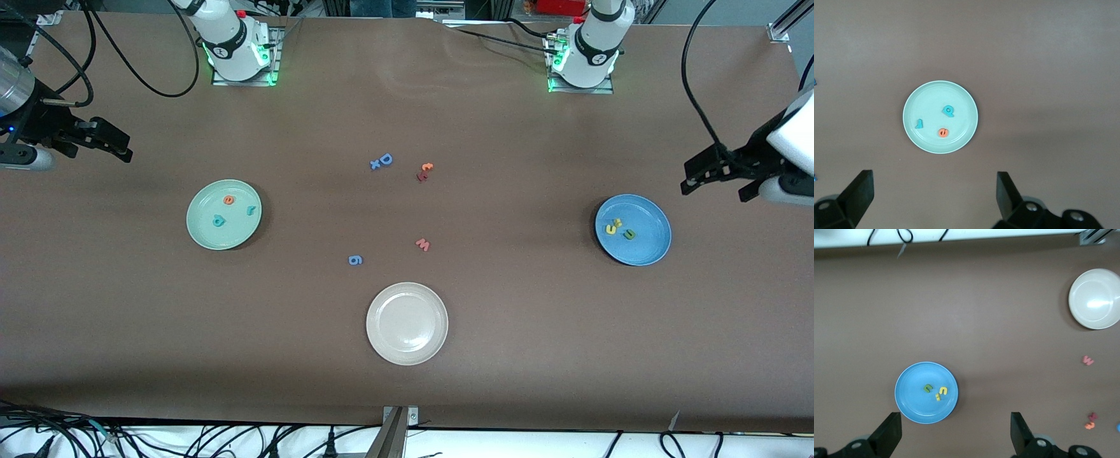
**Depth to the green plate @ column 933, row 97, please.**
approximately 56.4 cm

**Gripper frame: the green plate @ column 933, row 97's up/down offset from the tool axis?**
2.0 cm up

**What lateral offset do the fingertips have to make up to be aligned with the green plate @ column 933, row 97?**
3.2 cm left

